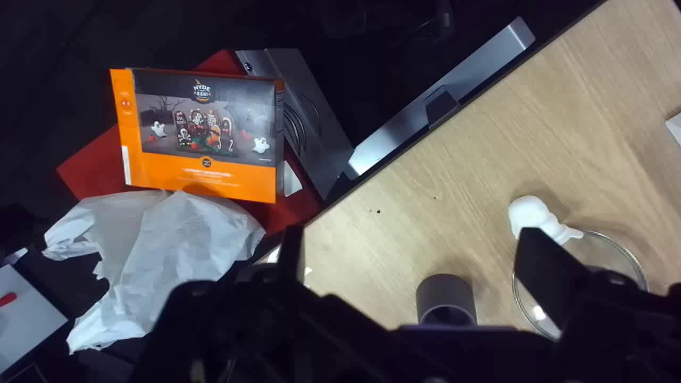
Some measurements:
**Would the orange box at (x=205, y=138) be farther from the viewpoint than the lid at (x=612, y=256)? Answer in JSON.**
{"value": true}

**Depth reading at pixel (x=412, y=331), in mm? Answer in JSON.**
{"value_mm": 96}

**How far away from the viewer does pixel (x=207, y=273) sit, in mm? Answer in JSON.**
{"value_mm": 809}

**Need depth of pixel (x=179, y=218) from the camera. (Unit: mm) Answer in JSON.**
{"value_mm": 809}

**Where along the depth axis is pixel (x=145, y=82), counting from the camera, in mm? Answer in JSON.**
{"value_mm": 818}

